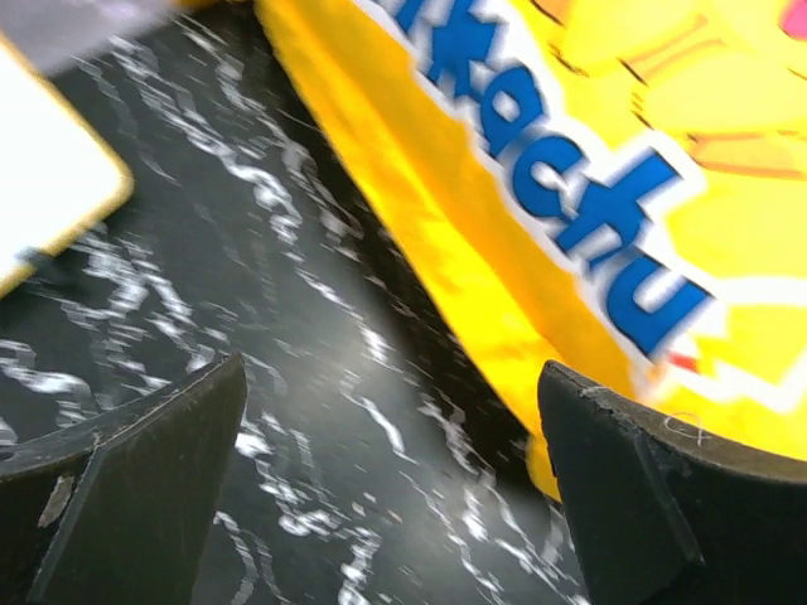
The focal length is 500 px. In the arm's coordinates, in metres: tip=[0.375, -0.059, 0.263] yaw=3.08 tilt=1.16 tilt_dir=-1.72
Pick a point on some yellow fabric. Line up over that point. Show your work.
Yellow fabric: pixel (694, 85)
Spot straight below the gripper: (330, 416)
Offset right in the image ≈ 0.157 m
Offset up in the image ≈ 0.151 m
Image right, in the arm's axes = (cos(yaw), sin(yaw)) = (cos(3.08), sin(3.08)) = (-0.998, 0.062)
Image up, in the arm's axes = (-sin(yaw), cos(yaw)) = (-0.062, -0.998)
Move = offset right × image right + offset up × image up = 0.157 × (-0.998, 0.062) + 0.151 × (-0.062, -0.998) = (-0.166, -0.141) m
Target = tip + move = (0.375, -0.059) + (-0.166, -0.141) = (0.209, -0.200) m
Length of the move = √((-0.166)² + (-0.141)²) = 0.218 m
Already lined up (within 0.02 m)? 0.218 ≥ 0.02, so no
